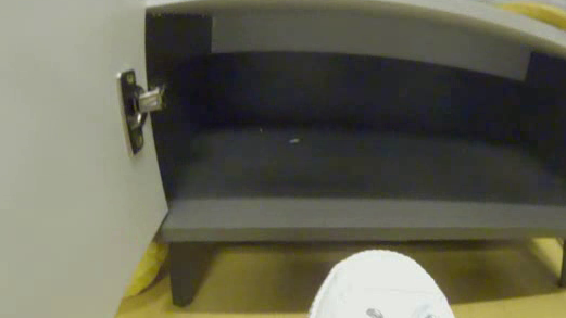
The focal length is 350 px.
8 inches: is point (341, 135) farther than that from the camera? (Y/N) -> Y
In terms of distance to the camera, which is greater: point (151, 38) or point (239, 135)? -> Point (239, 135)
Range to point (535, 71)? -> About 15.3 inches
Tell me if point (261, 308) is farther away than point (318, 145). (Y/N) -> N
